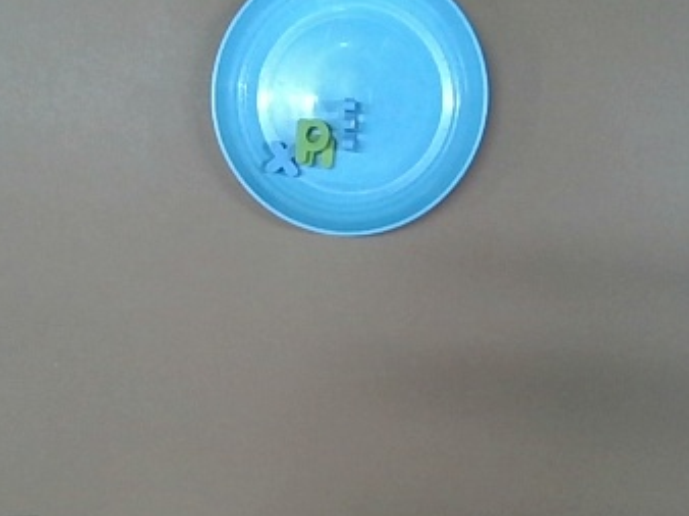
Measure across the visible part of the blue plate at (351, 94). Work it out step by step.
Physical size ≈ 19.8 cm
Edge pixels: (213, 95), (486, 95)
Size in pixels = 486 - 213 = 273 px
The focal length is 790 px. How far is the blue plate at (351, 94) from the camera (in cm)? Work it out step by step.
Distance from the camera = focal length × physical size / size in pixels = 790 × 19.8 / 273 = 57.3 cm
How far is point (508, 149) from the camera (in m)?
0.593
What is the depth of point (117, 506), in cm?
64.0
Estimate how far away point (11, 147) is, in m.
0.604
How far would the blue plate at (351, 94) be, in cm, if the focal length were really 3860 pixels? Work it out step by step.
Distance from the camera = focal length × physical size / size in pixels = 3860 × 19.8 / 273 = 280.0 cm
